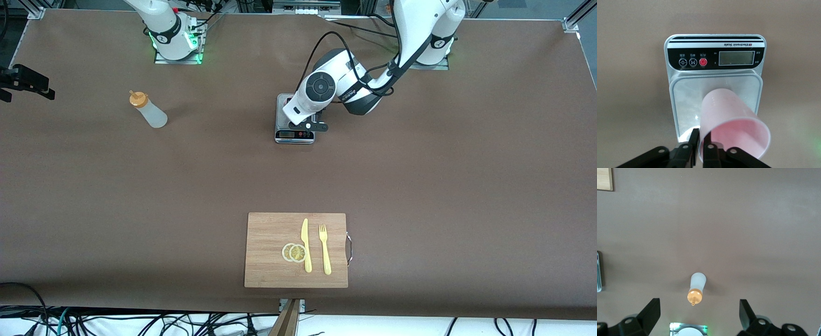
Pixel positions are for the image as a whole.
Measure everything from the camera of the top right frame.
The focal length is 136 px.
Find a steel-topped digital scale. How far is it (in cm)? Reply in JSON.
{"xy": [716, 75], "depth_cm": 20.6}
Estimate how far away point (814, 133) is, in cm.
35.4
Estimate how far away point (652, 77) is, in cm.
22.7
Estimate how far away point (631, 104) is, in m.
0.245
